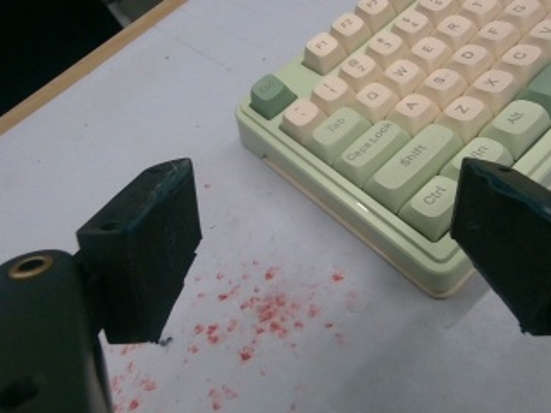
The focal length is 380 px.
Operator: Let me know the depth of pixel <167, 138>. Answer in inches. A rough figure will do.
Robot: 10
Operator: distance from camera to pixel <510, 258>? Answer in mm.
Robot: 82
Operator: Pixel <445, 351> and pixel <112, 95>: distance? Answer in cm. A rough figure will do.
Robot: 32
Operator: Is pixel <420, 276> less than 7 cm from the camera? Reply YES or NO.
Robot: NO
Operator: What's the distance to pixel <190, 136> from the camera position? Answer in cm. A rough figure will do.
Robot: 26
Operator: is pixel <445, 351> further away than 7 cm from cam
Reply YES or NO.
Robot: YES
